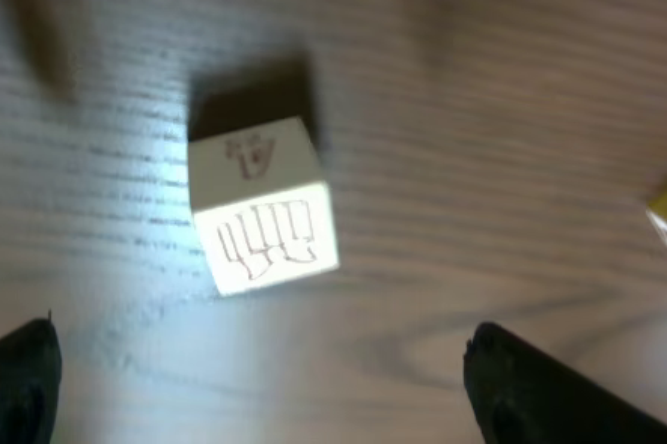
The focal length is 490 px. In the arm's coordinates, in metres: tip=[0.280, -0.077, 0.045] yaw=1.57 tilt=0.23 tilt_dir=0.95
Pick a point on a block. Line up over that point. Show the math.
Block: at (258, 187)
Going straight down, the gripper lands at: (239, 251)
Error right in the picture: about 0.005 m
Error up in the picture: about 0.016 m
Picture right, in the arm's axes = (cos(yaw), sin(yaw)) = (cos(1.57), sin(1.57)) = (0.001, 1.000)
Picture up, in the arm's axes = (-sin(yaw), cos(yaw)) = (-1.000, 0.001)
Move = error right * picture right + error up * picture up = 0.005 * (0.001, 1.000) + 0.016 * (-1.000, 0.001) = (-0.016, 0.005) m
Target = tip + move = (0.280, -0.077) + (-0.016, 0.005) = (0.264, -0.072) m
Length of the move = sqrt((-0.016)^2 + 0.005^2) = 0.017 m
Already lined up (within 0.02 m)? 0.017 < 0.02, so yes
